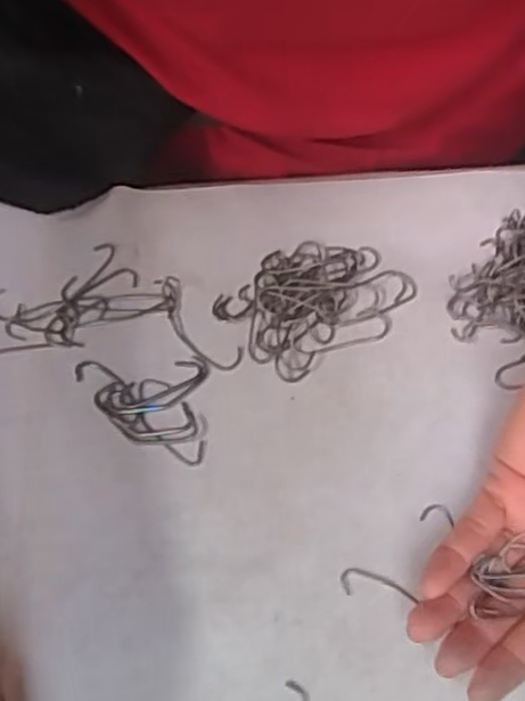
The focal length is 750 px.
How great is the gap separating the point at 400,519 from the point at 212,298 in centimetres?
13.4

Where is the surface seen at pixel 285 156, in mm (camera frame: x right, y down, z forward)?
(13, -92, 387)

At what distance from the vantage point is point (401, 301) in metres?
0.345

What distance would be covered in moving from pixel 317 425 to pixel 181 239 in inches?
4.44

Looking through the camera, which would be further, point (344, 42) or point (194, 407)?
point (194, 407)

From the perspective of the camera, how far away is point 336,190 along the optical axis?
373 mm

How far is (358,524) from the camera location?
301mm

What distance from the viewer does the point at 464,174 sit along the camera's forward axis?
366 mm

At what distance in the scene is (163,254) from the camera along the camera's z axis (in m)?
0.368

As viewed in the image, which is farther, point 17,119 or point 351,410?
point 17,119

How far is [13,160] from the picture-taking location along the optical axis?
0.372m

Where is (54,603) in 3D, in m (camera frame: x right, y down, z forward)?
(-0.083, 0.103, 0.300)

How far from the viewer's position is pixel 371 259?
35.6 cm

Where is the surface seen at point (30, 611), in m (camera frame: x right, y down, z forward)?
(-0.092, 0.106, 0.300)

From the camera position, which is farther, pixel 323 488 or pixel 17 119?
pixel 17 119

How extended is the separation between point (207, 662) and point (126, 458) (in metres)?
0.093

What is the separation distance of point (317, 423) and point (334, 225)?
10.0cm

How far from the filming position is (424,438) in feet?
1.033

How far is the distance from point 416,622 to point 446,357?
0.125 metres

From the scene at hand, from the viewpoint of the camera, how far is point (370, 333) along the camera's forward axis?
1.116 feet

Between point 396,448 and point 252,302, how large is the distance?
0.095 metres

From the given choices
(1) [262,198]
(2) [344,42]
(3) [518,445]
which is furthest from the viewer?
(1) [262,198]

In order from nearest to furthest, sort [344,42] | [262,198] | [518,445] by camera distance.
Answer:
[518,445]
[344,42]
[262,198]
